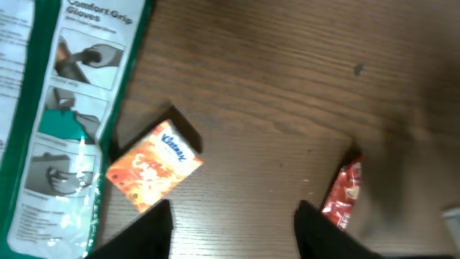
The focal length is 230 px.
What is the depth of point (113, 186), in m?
0.228
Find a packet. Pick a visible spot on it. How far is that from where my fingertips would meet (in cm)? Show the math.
Where the fingertips would meet: pixel (229, 212), depth ≈ 9.5 cm
Packet: pixel (159, 162), depth ≈ 20.4 cm
Forward = object depth − fingertip depth = 20.4 − 9.5 = 10.9 cm
Right of the fingertips ≈ -6.3 cm
Down from the fingertips ≈ -0.5 cm
Distance = √(forward² + right² + down²) = √(10.9² + (-6.3)² + (-0.5)²) = 12.6 cm
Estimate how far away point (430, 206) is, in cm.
32.1
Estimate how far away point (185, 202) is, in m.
0.245
